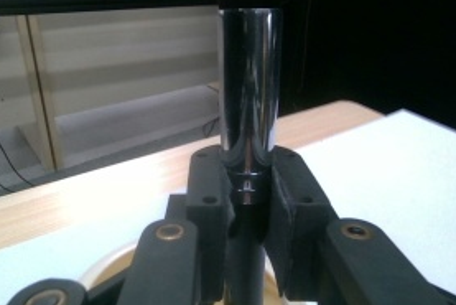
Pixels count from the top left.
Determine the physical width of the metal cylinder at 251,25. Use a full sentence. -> The real width of the metal cylinder at 251,25 is roughly 13 mm.
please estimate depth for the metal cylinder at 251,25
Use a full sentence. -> The photo places the metal cylinder at 251,25 at a depth of 79 mm.
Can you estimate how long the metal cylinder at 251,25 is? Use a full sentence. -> Measured end to end, the metal cylinder at 251,25 is approximately 46 mm.
